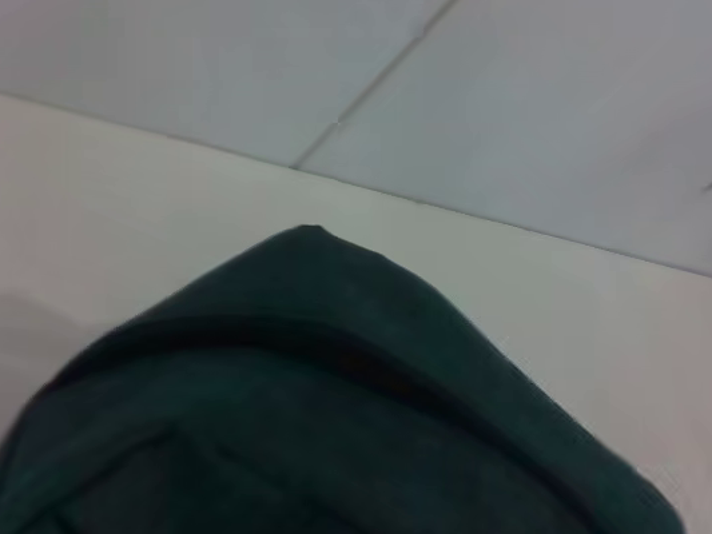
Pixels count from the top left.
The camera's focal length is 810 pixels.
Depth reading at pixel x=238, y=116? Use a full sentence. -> Measured from the camera, pixel x=238, y=116 is 49.1 cm away.
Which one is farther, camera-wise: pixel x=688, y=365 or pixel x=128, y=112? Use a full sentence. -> Of pixel x=688, y=365 and pixel x=128, y=112, the one farther from the camera is pixel x=688, y=365.
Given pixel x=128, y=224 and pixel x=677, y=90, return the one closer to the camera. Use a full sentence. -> Between pixel x=677, y=90 and pixel x=128, y=224, the nearer to the camera turns out to be pixel x=128, y=224.
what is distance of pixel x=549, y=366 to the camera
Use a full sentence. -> Measured from the camera, pixel x=549, y=366 is 62.7 cm away.
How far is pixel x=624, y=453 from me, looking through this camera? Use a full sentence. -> The estimated depth of pixel x=624, y=453 from the camera is 62.9 cm.
